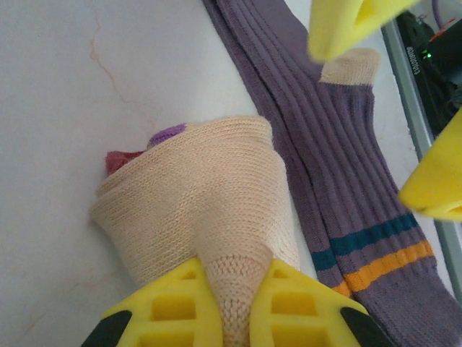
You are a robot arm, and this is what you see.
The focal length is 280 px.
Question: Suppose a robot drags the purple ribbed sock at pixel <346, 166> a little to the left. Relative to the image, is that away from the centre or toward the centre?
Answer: toward the centre

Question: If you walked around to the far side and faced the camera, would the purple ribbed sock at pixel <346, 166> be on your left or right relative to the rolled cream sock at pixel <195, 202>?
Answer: left

